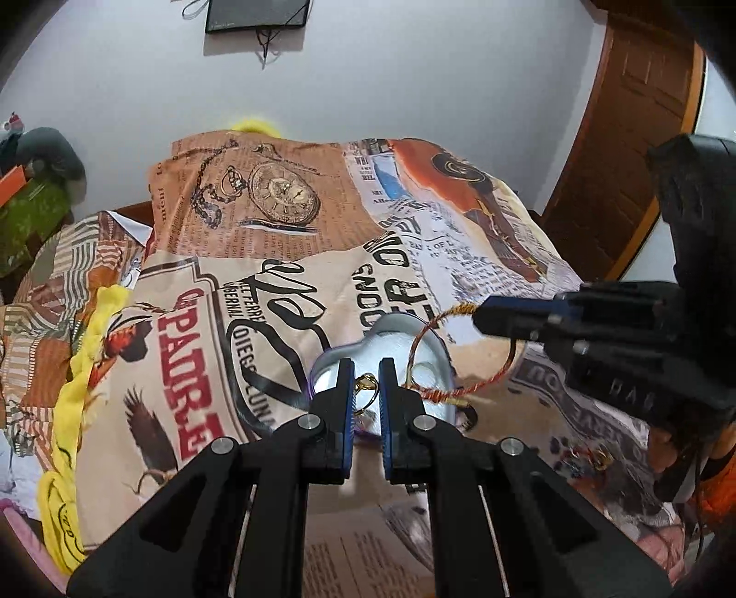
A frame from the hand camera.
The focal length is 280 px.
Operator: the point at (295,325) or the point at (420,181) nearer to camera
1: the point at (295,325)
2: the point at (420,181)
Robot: 1
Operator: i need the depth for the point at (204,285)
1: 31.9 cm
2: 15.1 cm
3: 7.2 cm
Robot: 1
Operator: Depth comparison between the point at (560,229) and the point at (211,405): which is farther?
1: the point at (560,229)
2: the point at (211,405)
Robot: 1
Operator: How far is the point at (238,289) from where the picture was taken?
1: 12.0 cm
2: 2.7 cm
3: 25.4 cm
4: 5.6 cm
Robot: 3
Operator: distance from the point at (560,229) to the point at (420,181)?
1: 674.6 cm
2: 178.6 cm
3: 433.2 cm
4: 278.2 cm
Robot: 2
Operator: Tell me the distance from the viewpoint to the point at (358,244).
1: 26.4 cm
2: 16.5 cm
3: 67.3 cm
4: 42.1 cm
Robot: 4
